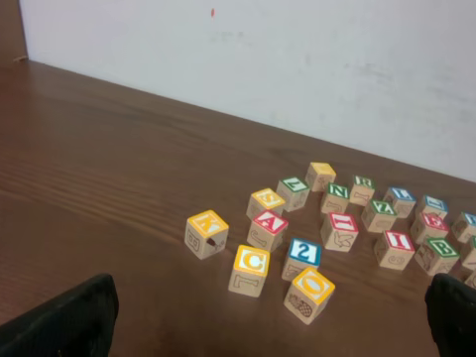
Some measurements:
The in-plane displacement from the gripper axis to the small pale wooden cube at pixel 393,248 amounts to 5.2 in to the right and 5.8 in down.
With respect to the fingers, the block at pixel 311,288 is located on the right.
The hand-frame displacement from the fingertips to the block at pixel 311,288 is 1.4 in to the right, 5.2 in down and 5.3 in forward.
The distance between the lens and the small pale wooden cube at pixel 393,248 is 13.6 in.
